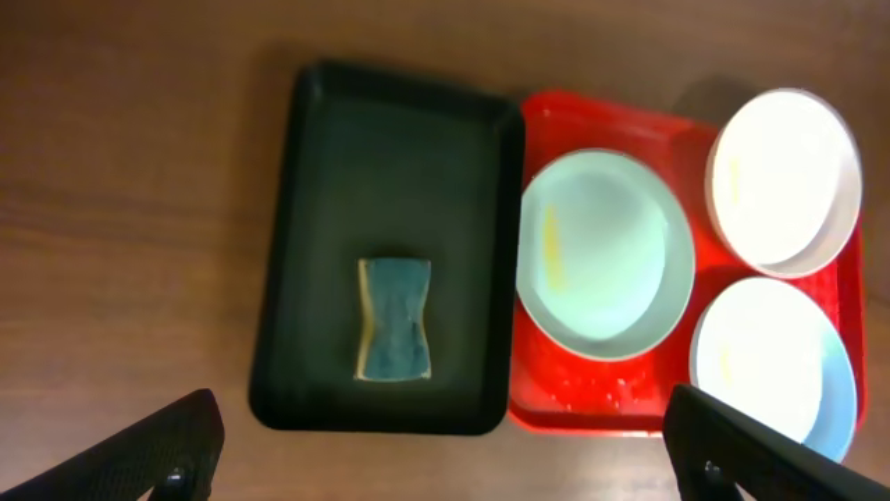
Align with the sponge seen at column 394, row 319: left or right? Left.
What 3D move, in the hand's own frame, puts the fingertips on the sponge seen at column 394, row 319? 0.039 meters to the left / 0.122 meters down / 0.211 meters forward.
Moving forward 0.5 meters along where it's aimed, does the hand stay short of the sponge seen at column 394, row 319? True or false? False.
